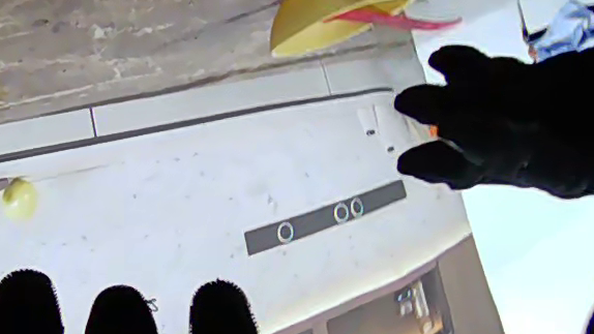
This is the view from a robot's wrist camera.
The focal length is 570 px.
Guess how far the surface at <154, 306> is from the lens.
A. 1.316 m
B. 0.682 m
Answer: B. 0.682 m
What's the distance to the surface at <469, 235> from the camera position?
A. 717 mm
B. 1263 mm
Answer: B. 1263 mm
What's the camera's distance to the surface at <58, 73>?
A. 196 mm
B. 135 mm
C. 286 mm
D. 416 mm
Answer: D. 416 mm
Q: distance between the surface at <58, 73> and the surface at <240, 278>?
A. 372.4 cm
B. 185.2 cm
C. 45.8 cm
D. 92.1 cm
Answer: C. 45.8 cm
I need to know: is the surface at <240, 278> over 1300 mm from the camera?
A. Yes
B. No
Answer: B. No
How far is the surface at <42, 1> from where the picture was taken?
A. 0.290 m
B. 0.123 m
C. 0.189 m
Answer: A. 0.290 m
